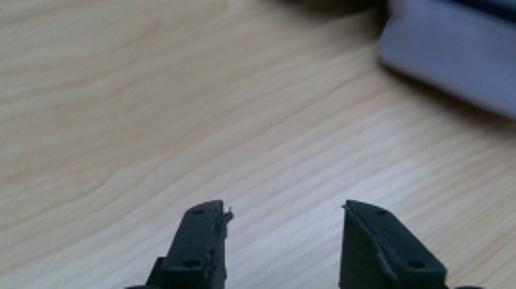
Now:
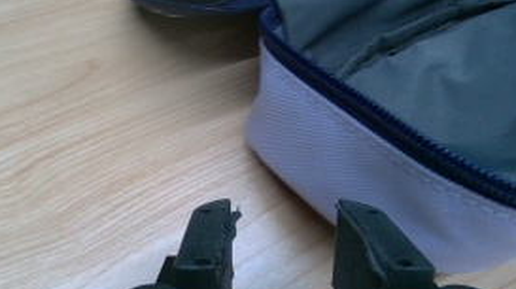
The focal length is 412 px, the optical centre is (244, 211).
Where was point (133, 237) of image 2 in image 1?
[201, 129]
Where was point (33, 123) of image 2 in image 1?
[117, 63]
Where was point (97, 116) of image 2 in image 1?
[164, 57]
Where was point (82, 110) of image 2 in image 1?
[152, 53]
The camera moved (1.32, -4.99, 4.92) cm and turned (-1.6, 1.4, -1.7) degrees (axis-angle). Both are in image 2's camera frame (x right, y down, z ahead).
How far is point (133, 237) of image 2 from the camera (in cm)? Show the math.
Same point in image 1: (201, 129)
Lens distortion: small
Corrected for the turn = (201, 129) rotated by (1.6, -1.4, 1.7) degrees = (193, 115)
Parallax in y = 115 - 237 = -122 px
Pixels from centre = 115 - 211 = -96 px
Depth = (focal length × move down - pixels from centre × move ahead) / parallax = (412 × (-4.99) - (-96) × 4.92) / (-122) = (-2055.88 - (-472.32)) / (-122) = -1583.56 / (-122) = 13.0 cm
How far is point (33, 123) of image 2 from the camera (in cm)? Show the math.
Same point in image 1: (117, 63)
Lens distortion: small
Corrected for the turn = (117, 63) rotated by (1.6, -1.4, 1.7) degrees = (109, 45)
Parallax in y = 45 - 123 = -78 px
Pixels from centre = 45 - 211 = -166 px
Depth = (focal length × move down - pixels from centre × move ahead) / parallax = (412 × (-4.99) - (-166) × 4.92) / (-78) = (-2055.88 - (-816.72)) / (-78) = -1239.16 / (-78) = 15.9 cm
